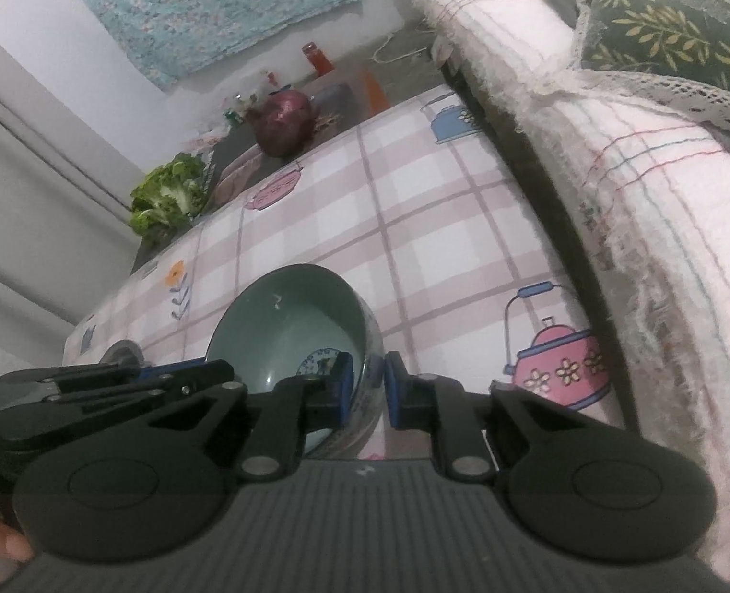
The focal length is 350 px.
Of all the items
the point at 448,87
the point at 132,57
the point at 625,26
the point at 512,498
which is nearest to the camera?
the point at 512,498

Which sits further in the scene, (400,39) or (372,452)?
(400,39)

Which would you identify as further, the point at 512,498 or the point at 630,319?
the point at 630,319

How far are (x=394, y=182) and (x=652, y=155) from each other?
19.3 centimetres

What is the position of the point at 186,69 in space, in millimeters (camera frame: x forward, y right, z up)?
(1446, -952, 1184)

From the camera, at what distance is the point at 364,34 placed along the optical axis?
146.9cm

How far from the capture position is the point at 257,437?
0.217 ft

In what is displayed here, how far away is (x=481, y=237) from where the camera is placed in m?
0.217

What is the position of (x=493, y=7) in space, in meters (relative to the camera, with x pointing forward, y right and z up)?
(0.222, 0.113, 0.250)

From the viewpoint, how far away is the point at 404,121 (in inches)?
12.00

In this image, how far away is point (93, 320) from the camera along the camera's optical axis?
19.35 inches

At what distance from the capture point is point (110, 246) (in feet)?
4.734

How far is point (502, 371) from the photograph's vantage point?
0.578 ft

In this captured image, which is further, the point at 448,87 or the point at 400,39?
the point at 400,39

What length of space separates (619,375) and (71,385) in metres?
0.302

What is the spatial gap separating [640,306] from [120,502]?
17.7 centimetres

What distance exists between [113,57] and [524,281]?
7.062ft

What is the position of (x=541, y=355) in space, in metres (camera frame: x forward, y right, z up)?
(0.172, 0.093, -0.032)

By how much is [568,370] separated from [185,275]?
382mm

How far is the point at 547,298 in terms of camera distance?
0.184 metres

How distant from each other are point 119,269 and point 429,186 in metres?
1.748

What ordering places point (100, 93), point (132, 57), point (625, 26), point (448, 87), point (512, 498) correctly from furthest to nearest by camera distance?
point (132, 57), point (100, 93), point (448, 87), point (625, 26), point (512, 498)

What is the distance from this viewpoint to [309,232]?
0.297 metres
